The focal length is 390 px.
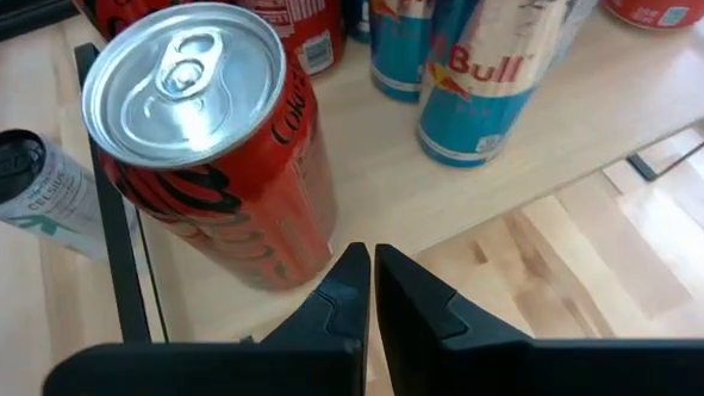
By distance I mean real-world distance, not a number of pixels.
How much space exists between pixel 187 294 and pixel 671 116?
0.293 metres

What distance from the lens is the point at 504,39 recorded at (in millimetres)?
134

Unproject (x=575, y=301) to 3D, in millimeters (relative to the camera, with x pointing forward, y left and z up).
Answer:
(329, -189, -87)

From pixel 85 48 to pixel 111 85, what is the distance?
177 millimetres

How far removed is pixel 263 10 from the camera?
19.6 centimetres

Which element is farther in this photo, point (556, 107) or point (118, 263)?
point (556, 107)

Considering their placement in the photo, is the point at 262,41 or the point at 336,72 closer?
the point at 262,41

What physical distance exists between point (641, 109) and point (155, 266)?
295 mm

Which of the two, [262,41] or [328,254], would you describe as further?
[328,254]

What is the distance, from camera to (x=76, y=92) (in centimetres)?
45.1

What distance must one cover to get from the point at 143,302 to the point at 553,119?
0.241m

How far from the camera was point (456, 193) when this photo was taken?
21.6 centimetres

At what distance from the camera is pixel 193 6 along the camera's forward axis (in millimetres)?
109

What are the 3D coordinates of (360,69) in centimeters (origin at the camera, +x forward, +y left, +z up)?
(25.3, -0.5, 8.4)

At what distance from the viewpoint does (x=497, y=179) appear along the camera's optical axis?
0.218 m

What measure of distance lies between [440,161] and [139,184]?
6.25 inches

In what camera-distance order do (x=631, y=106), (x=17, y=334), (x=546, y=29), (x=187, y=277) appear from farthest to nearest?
(x=17, y=334) > (x=631, y=106) > (x=187, y=277) > (x=546, y=29)

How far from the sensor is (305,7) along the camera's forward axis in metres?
0.199

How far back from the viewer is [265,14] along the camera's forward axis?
0.199 meters

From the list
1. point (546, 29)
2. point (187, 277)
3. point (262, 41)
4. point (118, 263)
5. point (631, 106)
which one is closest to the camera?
point (262, 41)

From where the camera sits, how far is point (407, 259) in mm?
93

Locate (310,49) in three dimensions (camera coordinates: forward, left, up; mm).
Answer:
(224, 24, 86)

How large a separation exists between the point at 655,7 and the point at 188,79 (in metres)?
0.282
